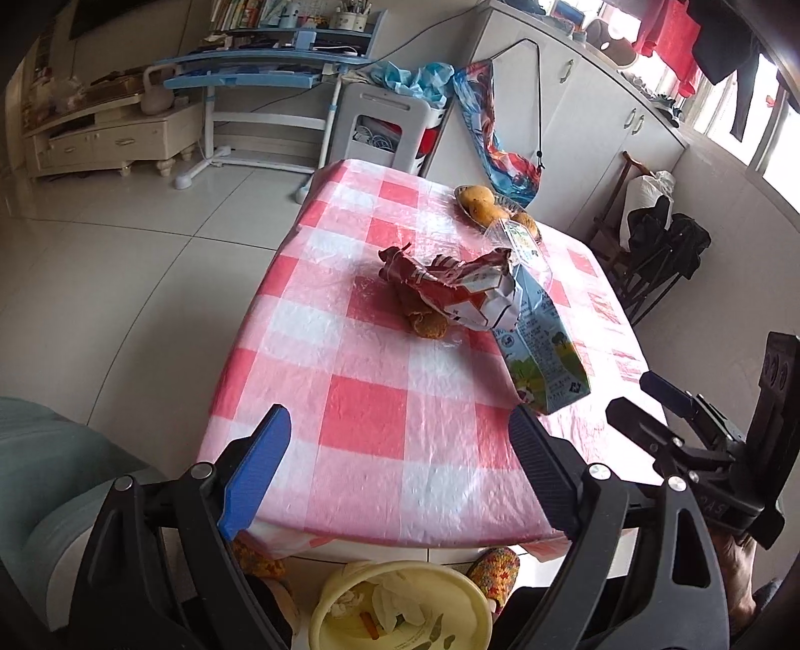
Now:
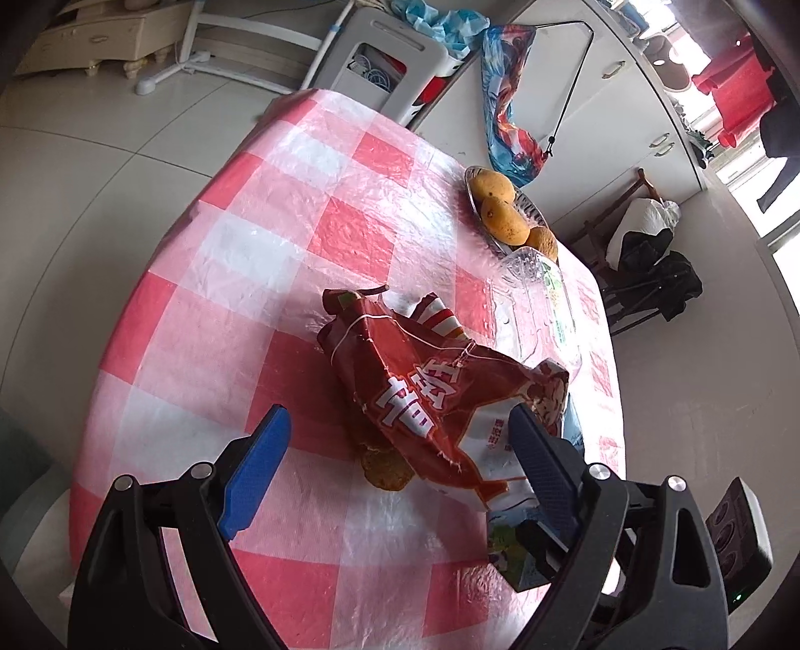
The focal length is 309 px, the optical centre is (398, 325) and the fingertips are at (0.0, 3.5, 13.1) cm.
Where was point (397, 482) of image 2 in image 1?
[436, 336]
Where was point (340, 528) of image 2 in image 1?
[405, 367]
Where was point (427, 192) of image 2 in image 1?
[432, 208]
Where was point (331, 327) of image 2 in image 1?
[385, 266]
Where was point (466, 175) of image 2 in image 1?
[456, 193]
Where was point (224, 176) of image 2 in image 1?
[308, 212]
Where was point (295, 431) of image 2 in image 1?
[373, 316]
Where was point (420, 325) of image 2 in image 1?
[437, 266]
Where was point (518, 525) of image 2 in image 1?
[528, 359]
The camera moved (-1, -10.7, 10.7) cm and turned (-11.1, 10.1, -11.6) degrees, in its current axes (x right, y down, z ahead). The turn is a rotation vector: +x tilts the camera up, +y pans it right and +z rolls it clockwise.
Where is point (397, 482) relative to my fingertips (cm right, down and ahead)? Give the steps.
Match in image 1: (436, 336)
Lens distortion: too large to triangulate
Depth by eye ≈ 12.7 cm
Right of the camera ≈ 0.0 cm
Down from the camera ≈ 7.1 cm
Offset = (right, down, depth) - fingertips = (0.0, 7.1, 12.7) - (0.0, 3.5, 13.1) = (0.0, 3.6, -0.4) cm
If I closed now, would that point be between the fingertips? no
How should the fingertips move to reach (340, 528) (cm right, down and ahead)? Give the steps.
Match in image 1: (405, 367)
Lens distortion: too large to triangulate
Depth by eye ≈ 11.4 cm
Right of the camera ≈ -2.6 cm
Down from the camera ≈ 9.0 cm
Offset = (right, down, depth) - fingertips = (-2.6, 9.0, 11.4) - (0.0, 3.5, 13.1) = (-2.6, 5.5, -1.7) cm
If I closed now, would that point be between the fingertips? no
